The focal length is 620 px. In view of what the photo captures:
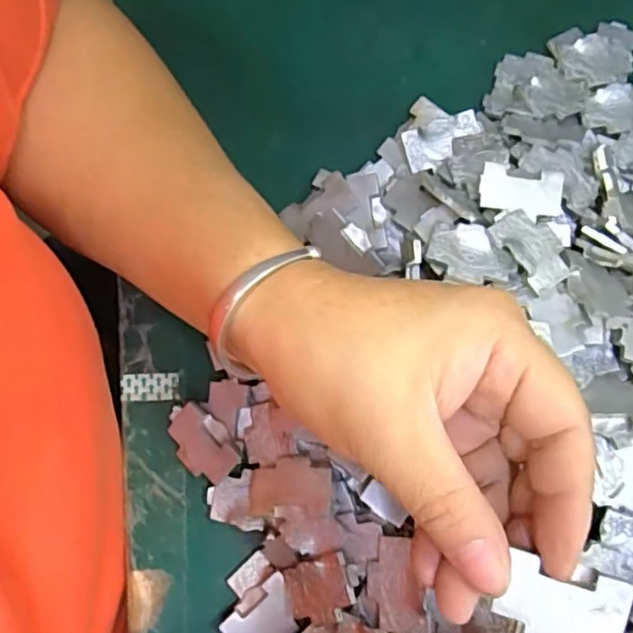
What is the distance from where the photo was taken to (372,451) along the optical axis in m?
0.17

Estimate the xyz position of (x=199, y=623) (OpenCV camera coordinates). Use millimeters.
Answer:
(-51, 135, 268)

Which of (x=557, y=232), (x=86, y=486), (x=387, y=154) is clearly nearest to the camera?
(x=86, y=486)

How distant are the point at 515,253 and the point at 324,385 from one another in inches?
4.67

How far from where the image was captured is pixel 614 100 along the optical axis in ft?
0.99

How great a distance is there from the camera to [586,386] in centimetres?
24.7

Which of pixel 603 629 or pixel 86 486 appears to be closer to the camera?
pixel 603 629

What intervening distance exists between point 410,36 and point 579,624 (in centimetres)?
28.1

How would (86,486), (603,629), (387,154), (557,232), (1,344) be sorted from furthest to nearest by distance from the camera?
(387,154)
(557,232)
(86,486)
(1,344)
(603,629)

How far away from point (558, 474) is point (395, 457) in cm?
4.6

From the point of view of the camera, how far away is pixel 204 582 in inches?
10.73

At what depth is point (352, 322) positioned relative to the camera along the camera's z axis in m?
0.18

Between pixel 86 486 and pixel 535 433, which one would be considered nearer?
pixel 535 433

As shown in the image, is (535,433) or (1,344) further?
(1,344)

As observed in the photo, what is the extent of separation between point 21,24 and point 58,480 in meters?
0.16

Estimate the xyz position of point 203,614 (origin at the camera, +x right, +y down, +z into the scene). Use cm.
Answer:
(-5.0, 13.2, 26.9)

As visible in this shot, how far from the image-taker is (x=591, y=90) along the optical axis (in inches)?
12.04

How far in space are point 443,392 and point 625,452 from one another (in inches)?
4.59

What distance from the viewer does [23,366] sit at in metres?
0.20

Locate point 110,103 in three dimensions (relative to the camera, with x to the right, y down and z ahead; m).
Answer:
(-0.078, -0.081, 0.240)

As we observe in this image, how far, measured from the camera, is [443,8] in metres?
0.33

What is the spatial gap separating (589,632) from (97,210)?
21.4cm

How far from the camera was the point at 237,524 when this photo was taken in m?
0.27
